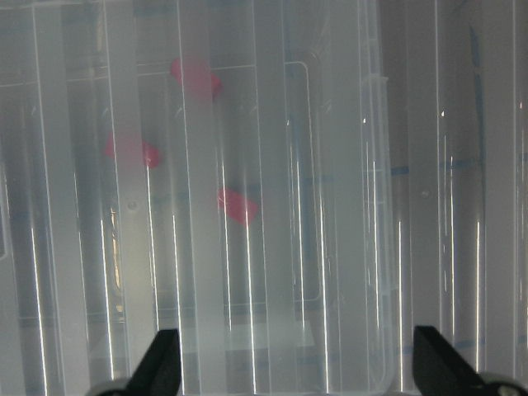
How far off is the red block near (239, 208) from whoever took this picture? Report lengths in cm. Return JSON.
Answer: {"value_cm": 31.5}
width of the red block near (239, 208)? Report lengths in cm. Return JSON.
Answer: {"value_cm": 2.0}
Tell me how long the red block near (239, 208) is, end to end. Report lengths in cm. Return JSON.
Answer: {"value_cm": 3.4}
